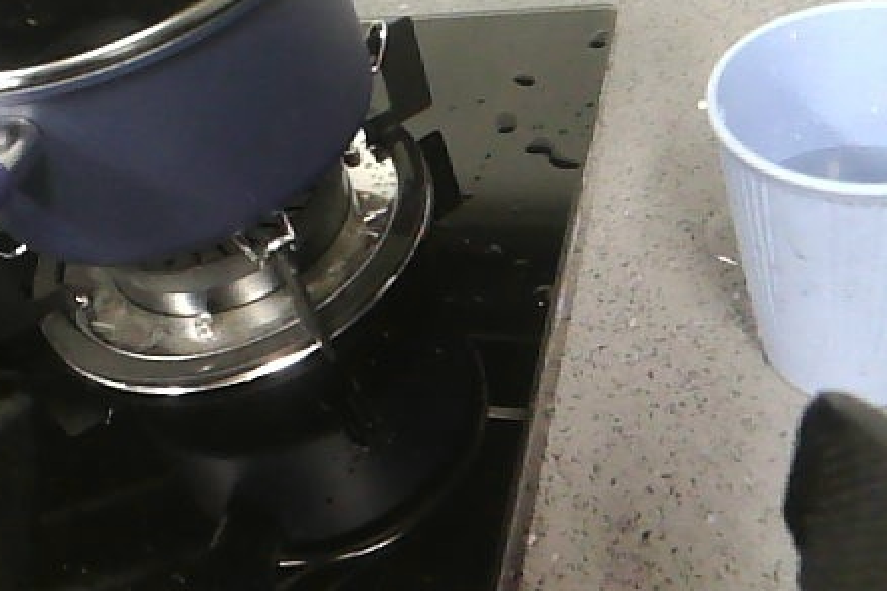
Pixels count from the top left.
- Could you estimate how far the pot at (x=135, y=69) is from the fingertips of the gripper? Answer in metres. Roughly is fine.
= 0.21
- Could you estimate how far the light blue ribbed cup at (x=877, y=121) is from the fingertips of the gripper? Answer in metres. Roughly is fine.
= 0.24
